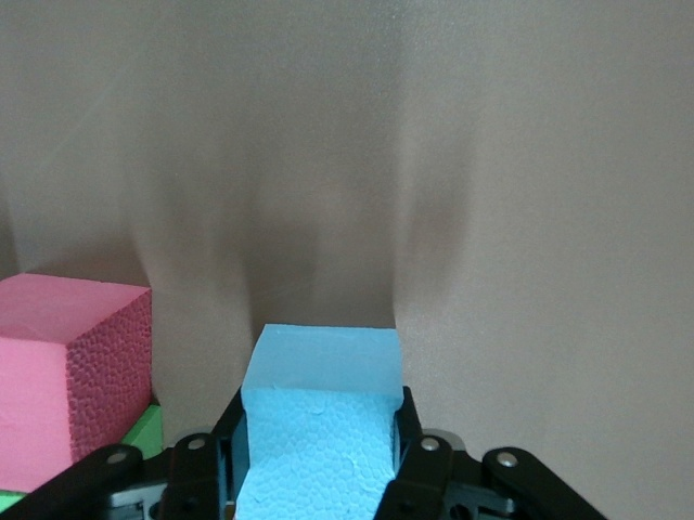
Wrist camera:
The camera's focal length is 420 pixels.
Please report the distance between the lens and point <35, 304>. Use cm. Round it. 16 centimetres from the camera.
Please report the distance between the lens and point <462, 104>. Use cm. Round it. 17 centimetres from the camera.
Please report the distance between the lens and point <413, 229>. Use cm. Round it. 18 centimetres from the camera.
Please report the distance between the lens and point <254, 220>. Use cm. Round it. 18 centimetres from the camera.
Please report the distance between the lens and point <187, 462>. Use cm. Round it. 11 centimetres from the camera.
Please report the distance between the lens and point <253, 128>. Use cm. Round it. 17 centimetres from the camera.
